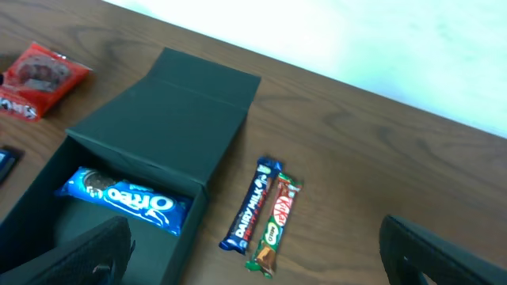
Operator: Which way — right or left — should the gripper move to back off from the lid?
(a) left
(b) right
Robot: b
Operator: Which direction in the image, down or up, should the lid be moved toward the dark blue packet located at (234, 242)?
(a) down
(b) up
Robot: a
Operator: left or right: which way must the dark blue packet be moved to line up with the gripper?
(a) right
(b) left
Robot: a
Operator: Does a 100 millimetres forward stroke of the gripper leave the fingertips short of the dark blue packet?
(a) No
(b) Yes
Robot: b
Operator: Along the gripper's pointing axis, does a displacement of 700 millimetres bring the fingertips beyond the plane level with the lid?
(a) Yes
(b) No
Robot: a
